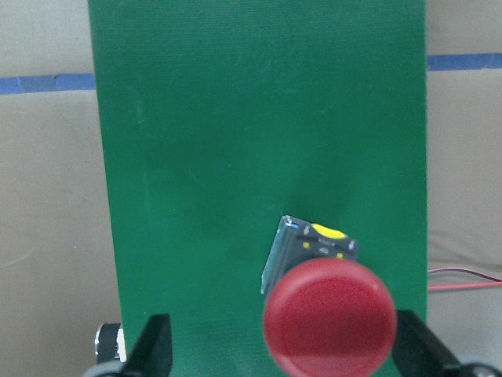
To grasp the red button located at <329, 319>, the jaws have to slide right.
